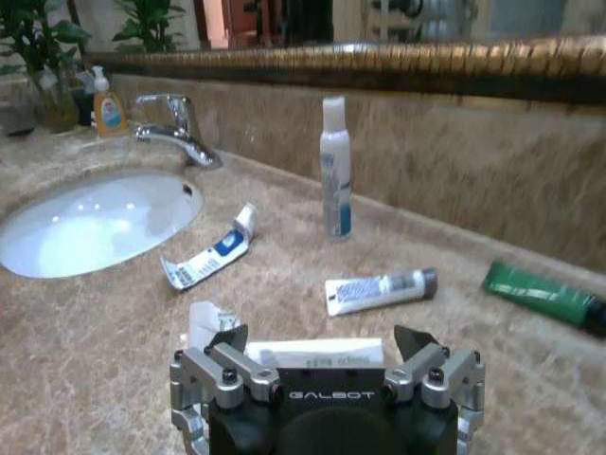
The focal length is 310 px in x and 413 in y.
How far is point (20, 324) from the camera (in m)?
0.355
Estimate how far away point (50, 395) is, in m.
0.280
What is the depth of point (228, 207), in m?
0.538
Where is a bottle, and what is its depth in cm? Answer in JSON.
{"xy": [335, 154], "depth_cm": 38.3}
